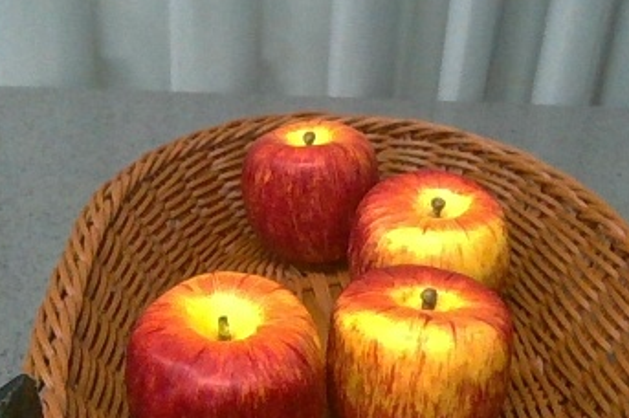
Operator: how far is the hand from the red-and-yellow apple located at (308, 171) at the finger tips
Give it in inches. No need to be exact.
Robot: About 10 inches.
